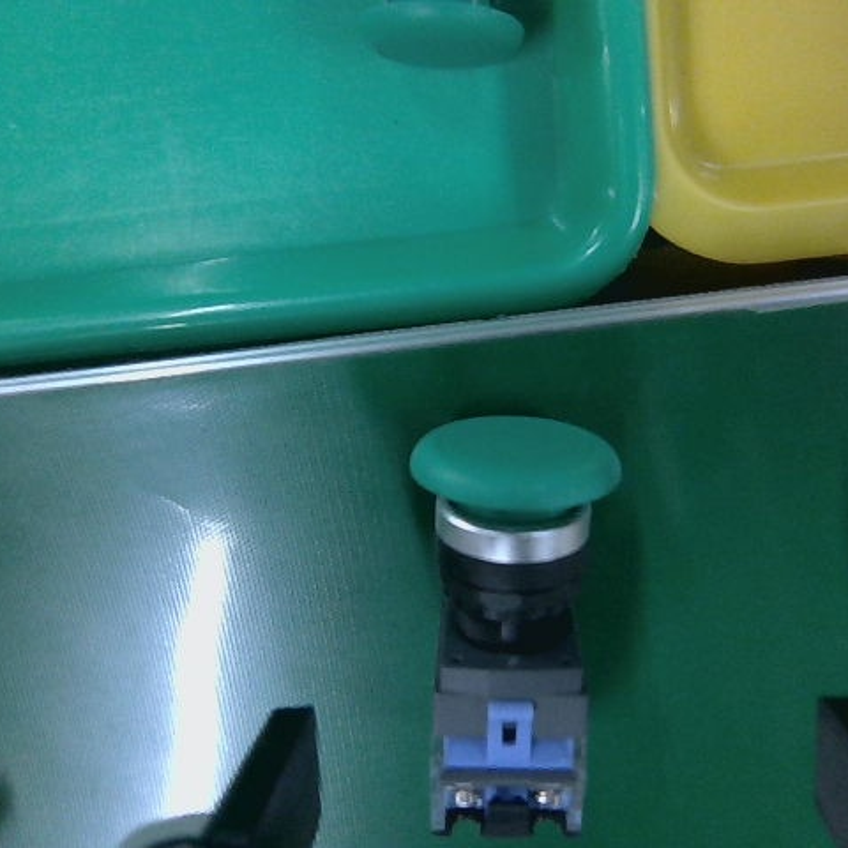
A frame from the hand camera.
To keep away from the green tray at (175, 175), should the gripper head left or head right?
Right.
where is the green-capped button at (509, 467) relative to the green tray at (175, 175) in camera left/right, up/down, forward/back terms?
8.8 cm right / 7.4 cm down / 6.0 cm back.
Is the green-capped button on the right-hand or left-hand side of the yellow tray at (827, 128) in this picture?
Left.
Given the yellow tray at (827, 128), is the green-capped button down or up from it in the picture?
Down.
